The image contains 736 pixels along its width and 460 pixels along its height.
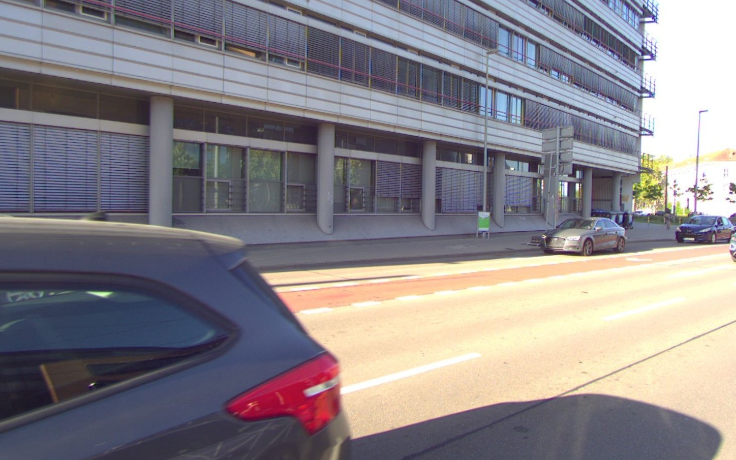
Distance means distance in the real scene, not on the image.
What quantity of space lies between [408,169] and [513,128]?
7244mm

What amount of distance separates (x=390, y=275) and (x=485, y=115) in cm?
1470

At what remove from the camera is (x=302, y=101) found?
16786 millimetres

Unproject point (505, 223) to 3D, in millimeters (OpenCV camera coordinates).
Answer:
(7384, -334, 26861)

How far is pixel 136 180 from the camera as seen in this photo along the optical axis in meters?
14.5

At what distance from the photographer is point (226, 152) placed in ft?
54.8

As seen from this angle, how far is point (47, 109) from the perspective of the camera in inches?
515

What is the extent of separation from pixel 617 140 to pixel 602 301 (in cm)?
3224

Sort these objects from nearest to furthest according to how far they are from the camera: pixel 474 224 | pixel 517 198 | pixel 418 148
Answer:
pixel 418 148 → pixel 474 224 → pixel 517 198

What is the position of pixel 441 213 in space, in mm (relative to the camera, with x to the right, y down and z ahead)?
(3513, -746, 23935)

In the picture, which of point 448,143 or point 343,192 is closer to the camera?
point 343,192

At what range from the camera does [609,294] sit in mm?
9314

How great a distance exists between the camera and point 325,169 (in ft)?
60.1

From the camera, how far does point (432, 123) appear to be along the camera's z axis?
2145cm

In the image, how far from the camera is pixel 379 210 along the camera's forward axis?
2144 centimetres

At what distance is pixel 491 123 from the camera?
2465 cm

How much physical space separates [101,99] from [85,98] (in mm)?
397

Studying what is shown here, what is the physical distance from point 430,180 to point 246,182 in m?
8.82

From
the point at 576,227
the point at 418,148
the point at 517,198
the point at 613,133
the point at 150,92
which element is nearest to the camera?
the point at 150,92

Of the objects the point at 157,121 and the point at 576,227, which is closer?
the point at 157,121

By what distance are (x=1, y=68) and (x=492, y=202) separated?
21657 millimetres

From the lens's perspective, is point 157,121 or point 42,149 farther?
point 157,121

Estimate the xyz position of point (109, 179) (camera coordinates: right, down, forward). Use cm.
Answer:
(-709, -135, 1403)
